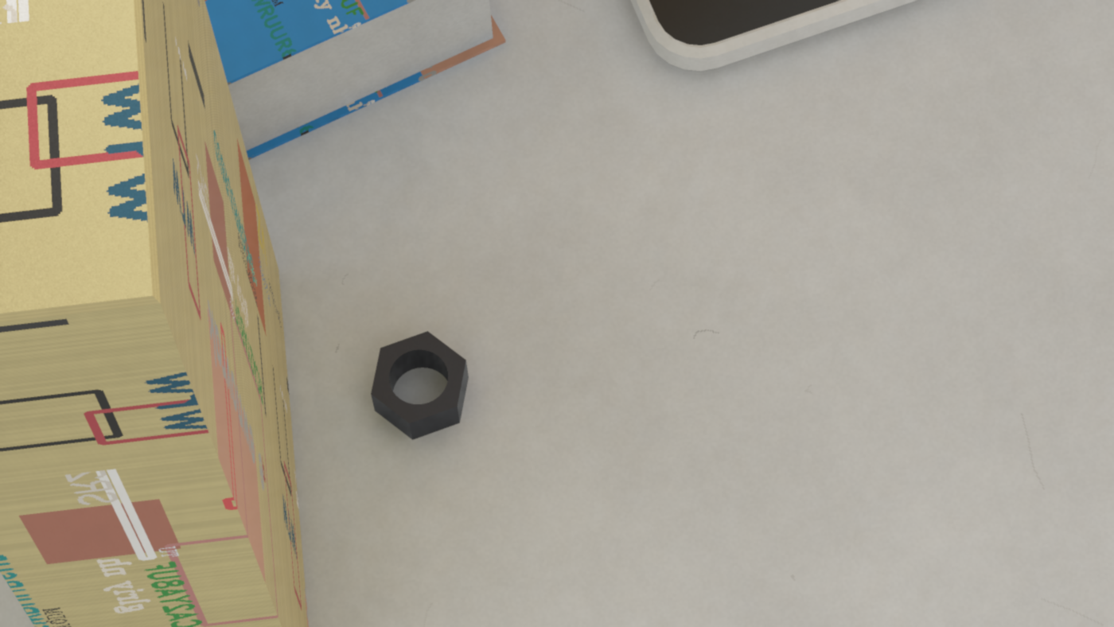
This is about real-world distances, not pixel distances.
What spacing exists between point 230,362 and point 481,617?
0.357ft

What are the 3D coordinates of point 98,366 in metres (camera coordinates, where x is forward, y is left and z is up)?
(0.358, 0.057, -0.007)

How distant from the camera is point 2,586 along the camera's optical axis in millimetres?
521

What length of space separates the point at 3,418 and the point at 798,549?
191 mm

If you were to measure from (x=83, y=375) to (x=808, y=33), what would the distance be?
234 millimetres

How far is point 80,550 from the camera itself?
0.417 metres

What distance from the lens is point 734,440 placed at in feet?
1.734

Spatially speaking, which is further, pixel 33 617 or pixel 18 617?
pixel 18 617

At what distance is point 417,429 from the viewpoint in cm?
52.6

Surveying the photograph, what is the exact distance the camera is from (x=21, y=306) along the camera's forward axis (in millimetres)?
343

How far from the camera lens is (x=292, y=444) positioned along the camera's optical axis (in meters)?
0.527

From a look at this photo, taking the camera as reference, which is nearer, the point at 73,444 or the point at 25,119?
the point at 25,119

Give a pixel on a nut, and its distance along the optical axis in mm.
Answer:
[410, 360], 532 mm

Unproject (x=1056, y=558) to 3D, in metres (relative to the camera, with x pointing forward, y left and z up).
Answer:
(0.518, -0.090, -0.044)

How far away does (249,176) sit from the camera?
50.0cm

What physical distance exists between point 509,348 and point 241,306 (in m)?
0.093

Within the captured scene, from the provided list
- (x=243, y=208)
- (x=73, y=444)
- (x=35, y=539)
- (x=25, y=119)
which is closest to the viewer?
(x=25, y=119)

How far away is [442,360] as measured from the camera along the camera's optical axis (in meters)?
0.528
